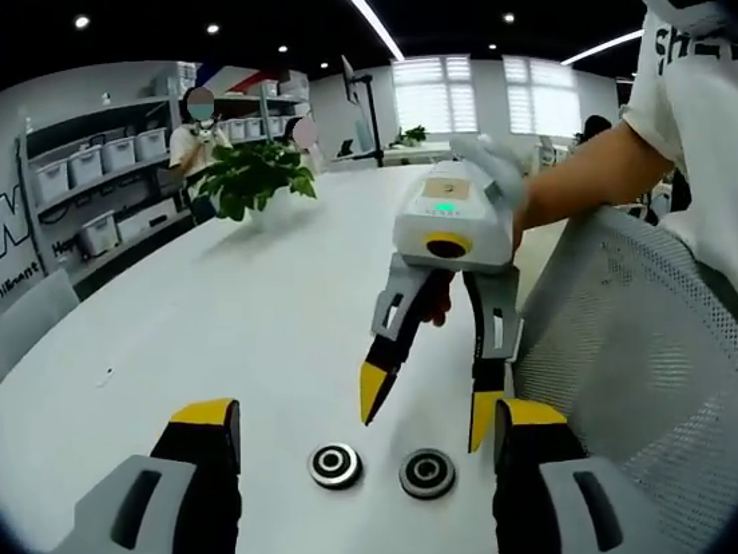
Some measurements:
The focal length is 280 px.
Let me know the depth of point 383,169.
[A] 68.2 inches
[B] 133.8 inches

A

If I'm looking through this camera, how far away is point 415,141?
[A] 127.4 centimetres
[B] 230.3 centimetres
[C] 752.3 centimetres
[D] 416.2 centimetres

D

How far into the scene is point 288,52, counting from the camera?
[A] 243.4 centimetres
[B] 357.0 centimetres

B

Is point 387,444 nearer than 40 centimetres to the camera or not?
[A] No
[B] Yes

B

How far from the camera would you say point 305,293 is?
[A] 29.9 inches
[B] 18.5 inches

B

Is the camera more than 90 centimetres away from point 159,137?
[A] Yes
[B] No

A

